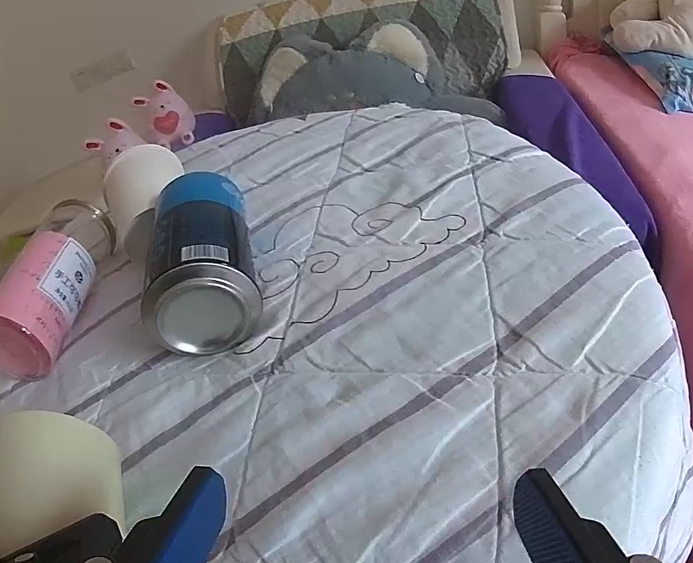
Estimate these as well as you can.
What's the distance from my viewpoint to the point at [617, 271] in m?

0.228

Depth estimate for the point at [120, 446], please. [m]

0.213

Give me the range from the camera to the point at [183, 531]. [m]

0.084

